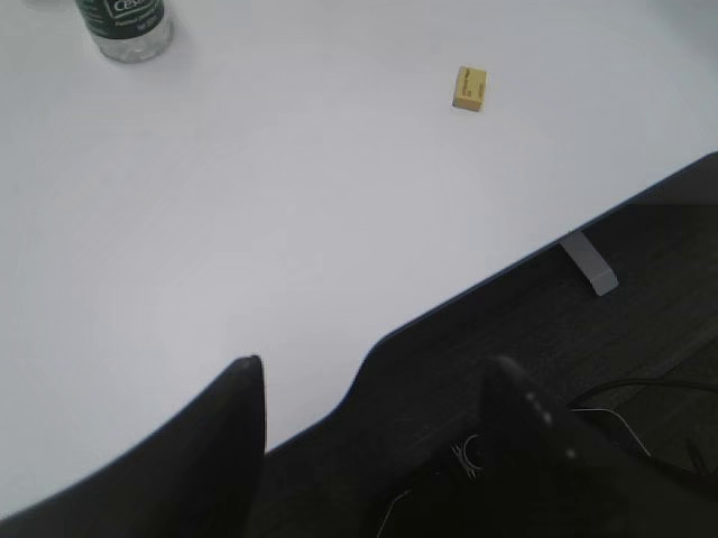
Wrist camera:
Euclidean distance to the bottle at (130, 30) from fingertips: 14.6 in
